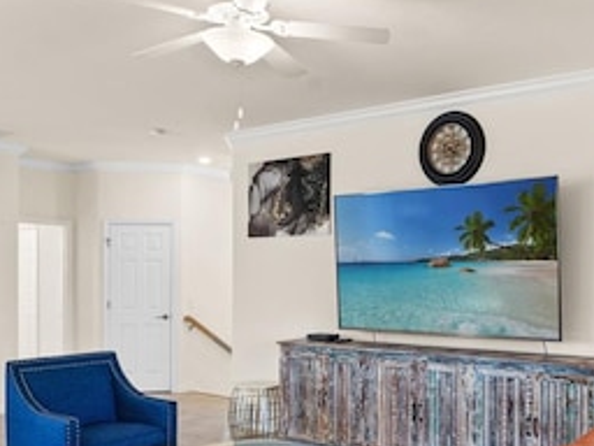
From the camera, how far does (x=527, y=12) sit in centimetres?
316

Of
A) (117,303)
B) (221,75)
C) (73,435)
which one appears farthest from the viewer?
(117,303)

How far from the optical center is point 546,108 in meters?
4.19

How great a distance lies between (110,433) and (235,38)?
96.4 inches

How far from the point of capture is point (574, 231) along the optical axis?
4005 mm

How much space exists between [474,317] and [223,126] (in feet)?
9.07

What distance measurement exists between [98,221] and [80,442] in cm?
448

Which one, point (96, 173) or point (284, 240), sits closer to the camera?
point (284, 240)

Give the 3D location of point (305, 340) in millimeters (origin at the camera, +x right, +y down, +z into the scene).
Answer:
(84, 888, 5102)

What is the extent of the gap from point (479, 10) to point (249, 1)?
117cm

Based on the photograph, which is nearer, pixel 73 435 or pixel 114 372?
pixel 73 435

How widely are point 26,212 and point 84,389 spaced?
13.2 feet

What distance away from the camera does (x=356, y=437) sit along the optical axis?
14.9 ft

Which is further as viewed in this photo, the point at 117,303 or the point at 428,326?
the point at 117,303

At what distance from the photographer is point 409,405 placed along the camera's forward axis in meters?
4.26

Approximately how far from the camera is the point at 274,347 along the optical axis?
5.69 metres

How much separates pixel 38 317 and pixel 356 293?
5.22 meters

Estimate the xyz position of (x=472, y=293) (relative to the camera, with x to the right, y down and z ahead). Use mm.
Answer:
(1162, 469, 4334)

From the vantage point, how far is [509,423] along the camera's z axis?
3.80 m

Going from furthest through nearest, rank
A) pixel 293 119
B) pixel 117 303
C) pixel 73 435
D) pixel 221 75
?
pixel 117 303 → pixel 293 119 → pixel 221 75 → pixel 73 435

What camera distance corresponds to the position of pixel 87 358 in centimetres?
450

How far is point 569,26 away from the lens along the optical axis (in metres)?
3.29

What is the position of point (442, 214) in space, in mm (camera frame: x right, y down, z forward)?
(986, -49, 4486)
